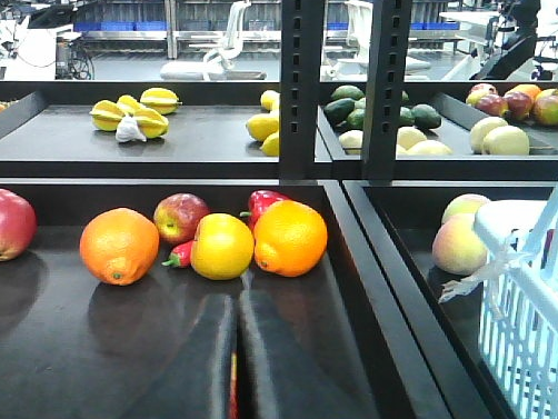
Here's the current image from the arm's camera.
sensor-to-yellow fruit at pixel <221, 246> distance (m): 0.66
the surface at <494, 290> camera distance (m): 0.51
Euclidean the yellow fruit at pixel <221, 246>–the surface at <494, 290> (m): 0.30
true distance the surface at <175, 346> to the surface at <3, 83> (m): 1.32
